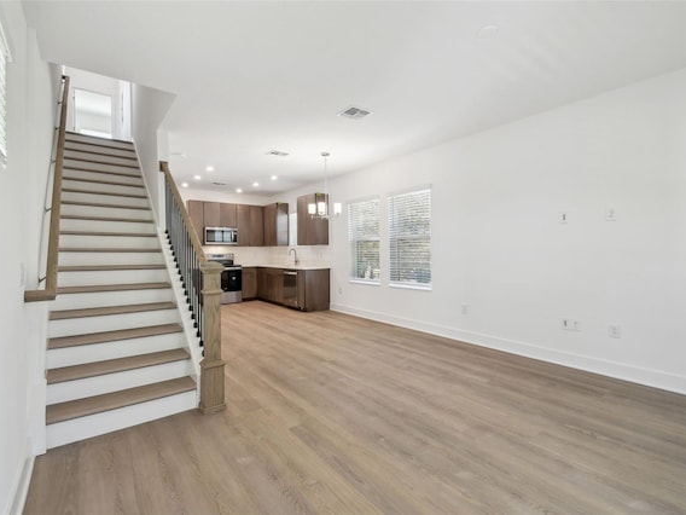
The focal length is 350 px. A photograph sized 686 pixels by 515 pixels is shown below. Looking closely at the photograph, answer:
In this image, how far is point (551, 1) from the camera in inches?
80.8

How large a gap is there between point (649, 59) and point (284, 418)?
396 centimetres

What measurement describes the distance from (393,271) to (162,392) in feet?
12.5

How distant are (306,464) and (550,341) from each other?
2.97 meters

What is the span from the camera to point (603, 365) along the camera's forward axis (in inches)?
129

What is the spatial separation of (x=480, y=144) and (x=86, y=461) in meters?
4.71

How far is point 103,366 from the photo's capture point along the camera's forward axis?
106 inches

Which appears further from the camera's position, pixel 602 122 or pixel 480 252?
pixel 480 252

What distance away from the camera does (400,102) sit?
340cm

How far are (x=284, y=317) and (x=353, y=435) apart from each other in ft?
13.4

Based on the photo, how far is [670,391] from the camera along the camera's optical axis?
2862 mm

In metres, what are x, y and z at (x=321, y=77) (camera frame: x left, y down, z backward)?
(0.17, -1.52, -2.95)

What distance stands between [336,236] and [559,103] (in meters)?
4.31

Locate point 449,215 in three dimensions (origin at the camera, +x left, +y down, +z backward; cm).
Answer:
(-147, -57, -470)

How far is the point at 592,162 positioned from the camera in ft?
10.9

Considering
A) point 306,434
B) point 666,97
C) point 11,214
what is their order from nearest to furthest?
point 11,214
point 306,434
point 666,97

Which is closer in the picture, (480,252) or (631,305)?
(631,305)

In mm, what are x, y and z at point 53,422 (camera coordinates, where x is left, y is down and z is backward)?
(1823, 1042, -2262)

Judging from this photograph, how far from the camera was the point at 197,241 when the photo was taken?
2.97m

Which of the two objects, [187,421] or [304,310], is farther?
[304,310]

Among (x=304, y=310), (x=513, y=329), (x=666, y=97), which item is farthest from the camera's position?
(x=304, y=310)

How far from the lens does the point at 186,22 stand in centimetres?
229

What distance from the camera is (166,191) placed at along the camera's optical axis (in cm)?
420
